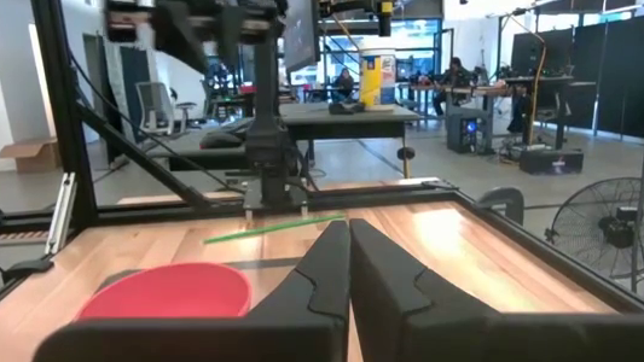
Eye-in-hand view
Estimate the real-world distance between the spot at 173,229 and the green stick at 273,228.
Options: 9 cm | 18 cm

18 cm

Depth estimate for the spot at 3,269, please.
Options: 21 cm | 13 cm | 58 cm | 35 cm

58 cm

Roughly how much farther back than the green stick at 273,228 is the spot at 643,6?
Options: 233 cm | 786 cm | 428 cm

428 cm

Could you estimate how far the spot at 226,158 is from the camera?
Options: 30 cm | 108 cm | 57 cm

108 cm

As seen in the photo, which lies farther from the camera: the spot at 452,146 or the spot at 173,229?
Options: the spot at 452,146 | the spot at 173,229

the spot at 452,146

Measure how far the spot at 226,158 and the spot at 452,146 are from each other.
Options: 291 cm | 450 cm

450 cm

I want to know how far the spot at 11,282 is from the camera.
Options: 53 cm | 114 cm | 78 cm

53 cm

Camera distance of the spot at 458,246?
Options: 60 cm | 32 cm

60 cm

